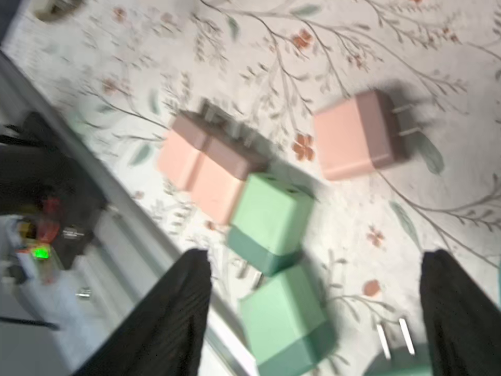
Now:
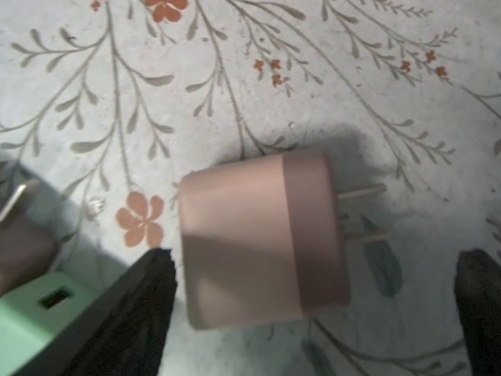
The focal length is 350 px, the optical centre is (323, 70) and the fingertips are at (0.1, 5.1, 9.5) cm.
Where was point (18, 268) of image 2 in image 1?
[256, 164]
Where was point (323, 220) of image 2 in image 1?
[377, 120]
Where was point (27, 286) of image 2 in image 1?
[260, 173]
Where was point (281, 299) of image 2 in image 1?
[362, 161]
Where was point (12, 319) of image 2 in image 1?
[258, 181]
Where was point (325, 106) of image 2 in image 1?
[387, 73]
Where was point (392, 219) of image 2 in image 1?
[433, 129]
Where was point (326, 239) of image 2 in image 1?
[380, 129]
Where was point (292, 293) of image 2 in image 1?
[366, 157]
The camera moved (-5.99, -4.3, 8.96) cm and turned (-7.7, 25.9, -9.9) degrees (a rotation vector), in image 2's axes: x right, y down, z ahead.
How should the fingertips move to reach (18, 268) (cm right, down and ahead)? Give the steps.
Match in image 1: (256, 164)
Lens distortion: small
Without the rotation = (256, 164) rotated by (7.7, -25.9, 9.9) degrees = (52, 99)
Parallax in y = 99 − 268 = -169 px
Pixels from centre = 99 − 70 = 29 px
Depth = (focal length × move down − pixels from centre × move ahead) ÷ parallax = (350 × (-4.3) − 29 × 8.96) ÷ (-169) = (-1505 − 259.84) ÷ (-169) = -1764.84 ÷ (-169) = 10.4 cm
Right of the camera ≈ -9.1 cm
Down from the camera ≈ 5.5 cm
Offset = (right, down, depth) − fingertips = (-9.1, 5.5, 10.4) − (0.1, 5.1, 9.5) = (-9.2, 0.4, 0.9) cm
Between the fingers? no
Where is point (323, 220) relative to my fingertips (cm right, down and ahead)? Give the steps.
Match in image 1: (377, 120)
Lens distortion: small
Without the rotation = (377, 120) rotated by (7.7, -25.9, 9.9) degrees = (210, 68)
Parallax in y = 68 − 220 = -152 px
Pixels from centre = 68 − 70 = -2 px
Depth = (focal length × move down − pixels from centre × move ahead) ÷ parallax = (350 × (-4.3) − (-2) × 8.96) ÷ (-152) = (-1505 − (-17.92)) ÷ (-152) = -1487.08 ÷ (-152) = 9.8 cm
Right of the camera ≈ 0.0 cm
Down from the camera ≈ 3.9 cm
Offset = (right, down, depth) − fingertips = (0.0, 3.9, 9.8) − (0.1, 5.1, 9.5) = (-0.1, -1.2, 0.3) cm
Between the fingers? maybe
